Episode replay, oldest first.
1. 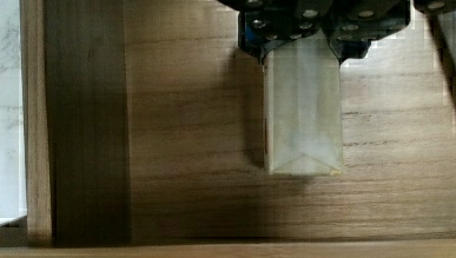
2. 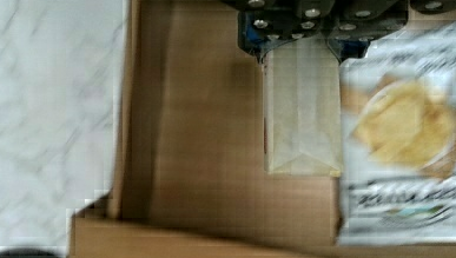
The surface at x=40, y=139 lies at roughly 418 millimetres from the camera.
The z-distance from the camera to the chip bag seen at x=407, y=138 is 292 millimetres.
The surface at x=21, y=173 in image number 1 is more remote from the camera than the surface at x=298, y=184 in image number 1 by 38 millimetres.
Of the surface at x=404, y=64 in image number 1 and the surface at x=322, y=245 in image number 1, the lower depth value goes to the surface at x=322, y=245 in image number 1.
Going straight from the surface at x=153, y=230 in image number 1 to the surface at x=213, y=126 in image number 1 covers 66 millimetres.
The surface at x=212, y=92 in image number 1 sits 200 millimetres from the camera.
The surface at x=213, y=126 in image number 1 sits 200 millimetres from the camera.
